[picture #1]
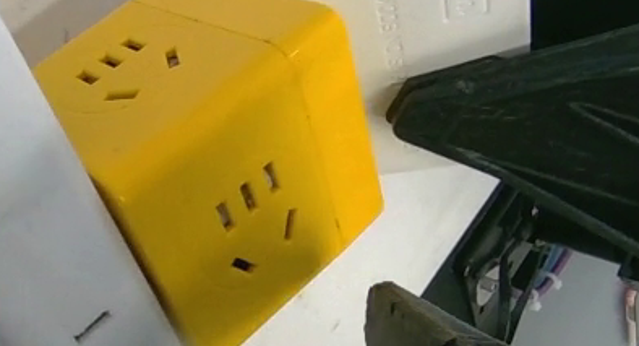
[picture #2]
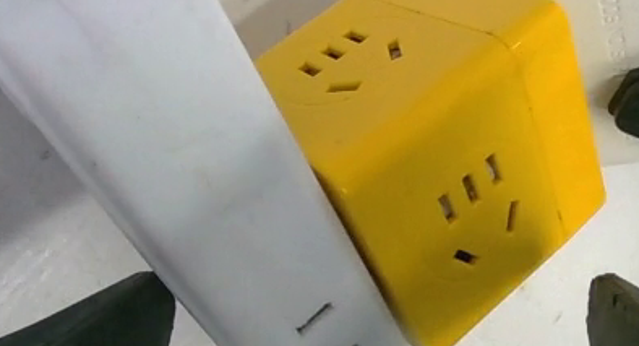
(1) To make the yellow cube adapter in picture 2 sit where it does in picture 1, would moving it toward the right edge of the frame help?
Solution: No.
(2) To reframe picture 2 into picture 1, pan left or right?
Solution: Right.
